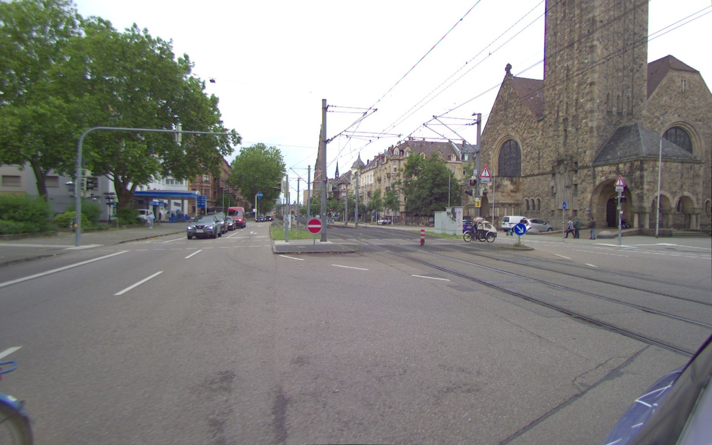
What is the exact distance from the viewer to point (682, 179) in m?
33.1

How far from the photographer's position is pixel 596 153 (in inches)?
1475

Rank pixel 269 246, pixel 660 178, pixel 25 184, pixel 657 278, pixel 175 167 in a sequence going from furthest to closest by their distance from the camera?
pixel 25 184 > pixel 175 167 > pixel 660 178 > pixel 269 246 > pixel 657 278

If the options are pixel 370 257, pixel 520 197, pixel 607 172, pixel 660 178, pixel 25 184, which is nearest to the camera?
pixel 370 257

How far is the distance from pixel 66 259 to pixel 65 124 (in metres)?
30.2

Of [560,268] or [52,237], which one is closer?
[560,268]

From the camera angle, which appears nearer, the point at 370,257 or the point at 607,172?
the point at 370,257

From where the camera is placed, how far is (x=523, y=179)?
156 ft

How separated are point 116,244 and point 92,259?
6448 millimetres

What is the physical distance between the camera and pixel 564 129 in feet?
135

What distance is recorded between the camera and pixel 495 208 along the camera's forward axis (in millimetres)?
49301

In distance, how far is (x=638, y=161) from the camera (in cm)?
3294

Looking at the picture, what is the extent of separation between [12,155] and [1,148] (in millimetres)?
10124

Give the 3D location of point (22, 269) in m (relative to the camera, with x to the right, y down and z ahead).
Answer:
(-9.64, 1.44, 10.78)

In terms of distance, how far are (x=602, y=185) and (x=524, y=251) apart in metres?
28.7

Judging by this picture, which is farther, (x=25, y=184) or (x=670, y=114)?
(x=25, y=184)

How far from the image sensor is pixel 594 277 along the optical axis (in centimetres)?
883

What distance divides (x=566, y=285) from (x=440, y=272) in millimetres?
2851

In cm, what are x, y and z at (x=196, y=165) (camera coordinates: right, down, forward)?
(-1790, -592, 4260)

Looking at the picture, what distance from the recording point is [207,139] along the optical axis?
137 ft

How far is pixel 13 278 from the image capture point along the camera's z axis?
923cm

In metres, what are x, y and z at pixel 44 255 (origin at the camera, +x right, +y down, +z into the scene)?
(-11.39, 1.32, 13.66)

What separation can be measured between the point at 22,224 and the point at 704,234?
49476 mm
